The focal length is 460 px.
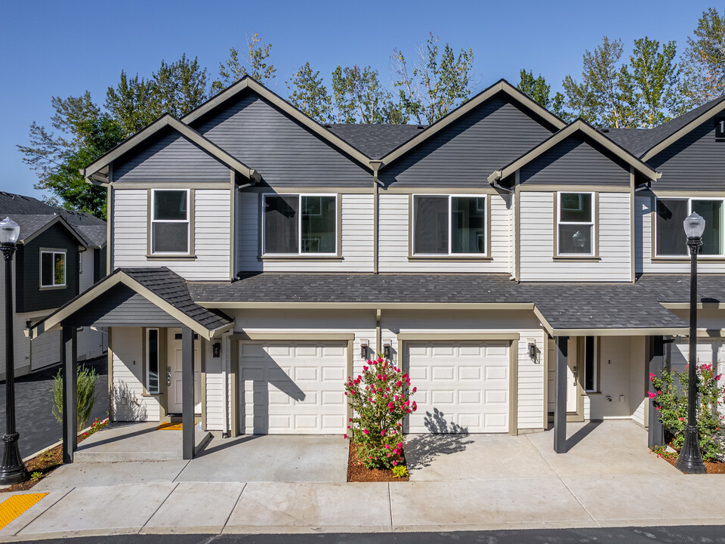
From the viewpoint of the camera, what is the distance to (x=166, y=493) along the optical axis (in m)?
7.81

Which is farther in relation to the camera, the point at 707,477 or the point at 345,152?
the point at 345,152

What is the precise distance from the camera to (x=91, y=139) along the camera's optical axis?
3448 cm

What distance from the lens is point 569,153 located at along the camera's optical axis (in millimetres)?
10739

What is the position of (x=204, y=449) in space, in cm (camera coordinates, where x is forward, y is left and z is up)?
(972, 326, -366)

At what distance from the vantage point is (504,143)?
1166 centimetres

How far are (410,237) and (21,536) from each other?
29.1 feet

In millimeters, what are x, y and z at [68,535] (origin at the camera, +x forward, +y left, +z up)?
(6620, 4088, -3665)

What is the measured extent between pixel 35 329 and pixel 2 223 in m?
2.25

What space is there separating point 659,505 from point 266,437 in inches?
297

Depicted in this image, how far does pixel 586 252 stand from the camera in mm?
10848

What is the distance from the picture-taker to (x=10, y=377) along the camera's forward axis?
8.36 metres

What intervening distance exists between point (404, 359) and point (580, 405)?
14.9 ft

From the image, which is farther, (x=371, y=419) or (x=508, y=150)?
(x=508, y=150)

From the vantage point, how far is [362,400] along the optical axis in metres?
8.76

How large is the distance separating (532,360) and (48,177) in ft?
137

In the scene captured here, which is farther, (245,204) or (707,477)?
(245,204)

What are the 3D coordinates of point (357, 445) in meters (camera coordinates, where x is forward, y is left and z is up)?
(9.07, 0.09, -3.38)

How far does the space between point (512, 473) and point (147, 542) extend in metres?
5.99

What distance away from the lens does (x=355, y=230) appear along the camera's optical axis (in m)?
11.5

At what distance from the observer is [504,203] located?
37.3ft
